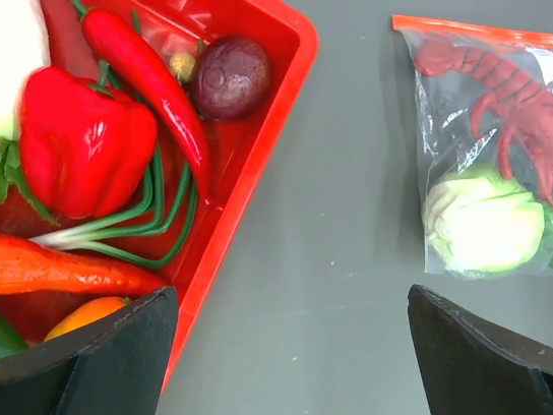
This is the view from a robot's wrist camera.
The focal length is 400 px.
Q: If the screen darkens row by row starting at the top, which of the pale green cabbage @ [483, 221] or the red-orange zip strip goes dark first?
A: The red-orange zip strip
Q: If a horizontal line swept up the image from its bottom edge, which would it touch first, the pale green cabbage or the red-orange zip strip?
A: The pale green cabbage
